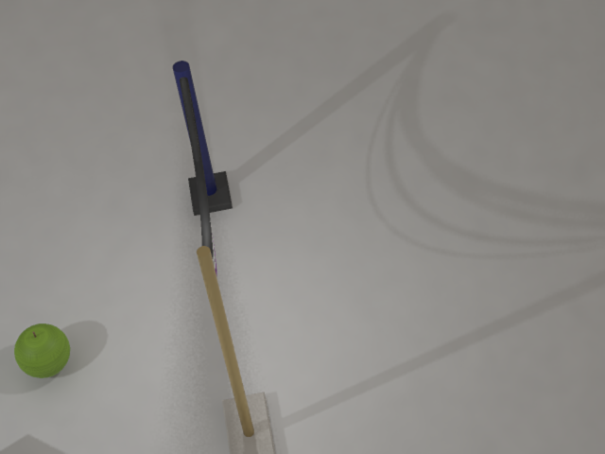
Judging by eye, the point at x=213, y=190 is 1.72 metres from the camera.
The direct distance between the point at x=213, y=190 and the point at x=186, y=117 works out to 0.21 metres.
The vector from the point at x=302, y=60 to the point at x=379, y=438 has a length of 0.72 metres.
The point at x=379, y=438 is at a depth of 1.46 metres.
The estimated depth of the point at x=302, y=60 from the camera is 1.92 metres.
Judging by eye, the point at x=559, y=276 is 1.59 metres from the camera.
